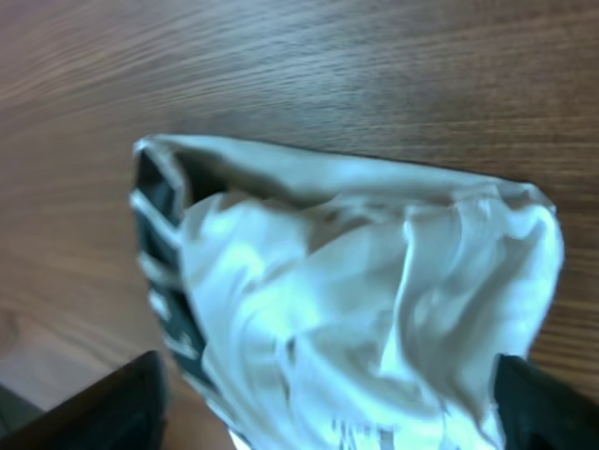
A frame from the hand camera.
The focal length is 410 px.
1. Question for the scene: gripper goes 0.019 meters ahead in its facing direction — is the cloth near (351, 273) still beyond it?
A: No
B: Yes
B
